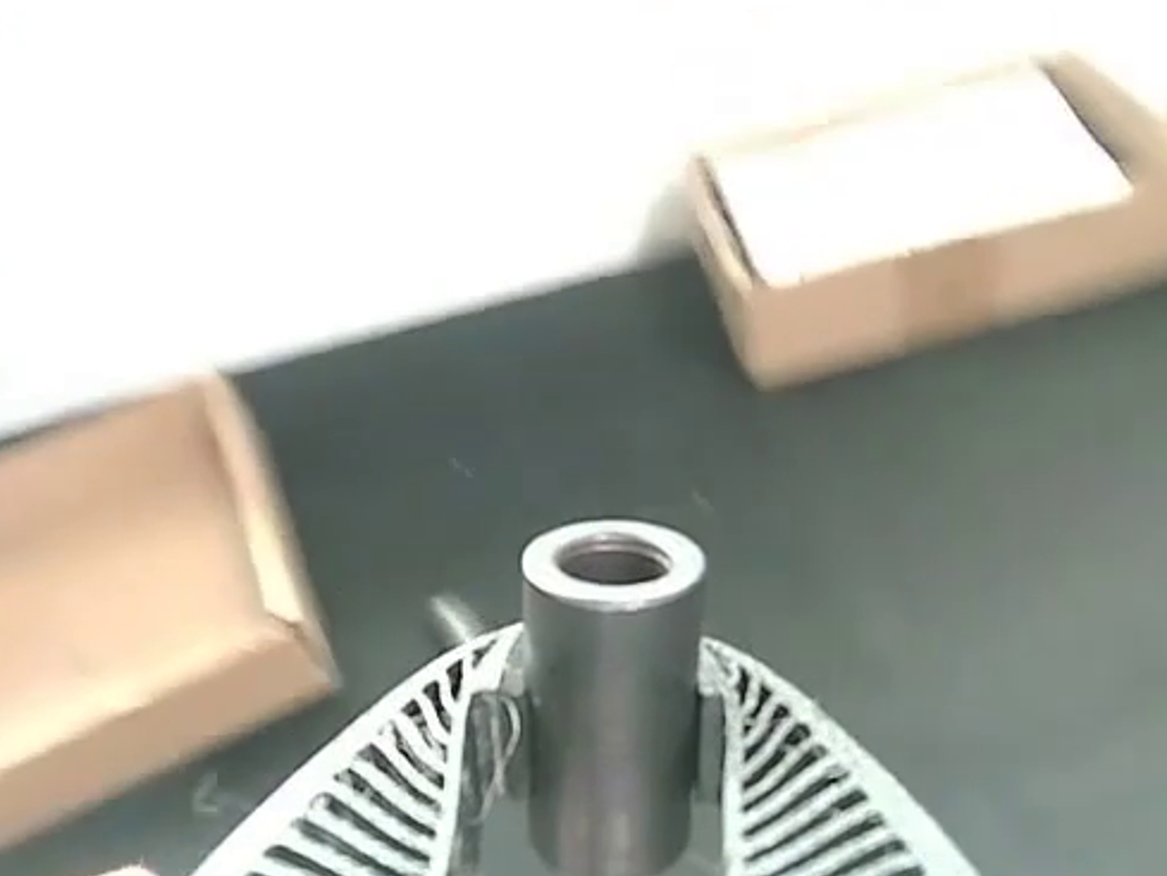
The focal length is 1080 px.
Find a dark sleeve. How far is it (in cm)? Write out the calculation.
Position in the image: (609, 705)
Edge pixels: (526, 701), (700, 701)
Span in pixels = 700 - 526 = 174 px
True span ≈ 1.9 cm
Distance from the camera = focal length × true span / span in pixels = 1080 × 1.9 / 174 = 11.8 cm
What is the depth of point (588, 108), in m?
0.47
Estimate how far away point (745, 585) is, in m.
0.39
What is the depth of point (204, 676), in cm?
35.2
